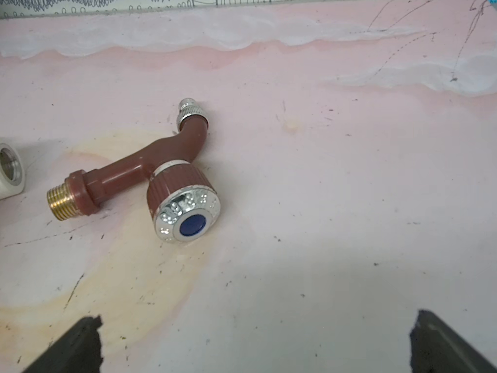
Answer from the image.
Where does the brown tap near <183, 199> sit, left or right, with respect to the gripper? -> left
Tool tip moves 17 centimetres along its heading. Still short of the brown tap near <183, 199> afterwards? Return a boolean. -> false
